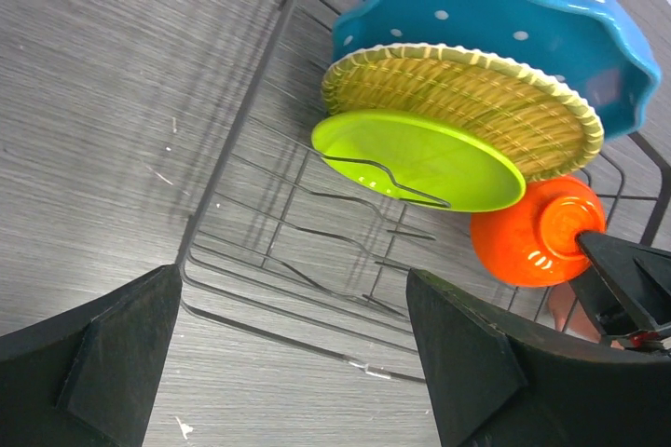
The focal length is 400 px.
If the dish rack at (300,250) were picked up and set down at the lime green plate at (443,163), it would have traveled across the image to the right.
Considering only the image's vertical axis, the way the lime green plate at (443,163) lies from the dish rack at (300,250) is up.
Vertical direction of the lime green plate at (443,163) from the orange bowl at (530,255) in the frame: up
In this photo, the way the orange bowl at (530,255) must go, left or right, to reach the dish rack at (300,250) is left.
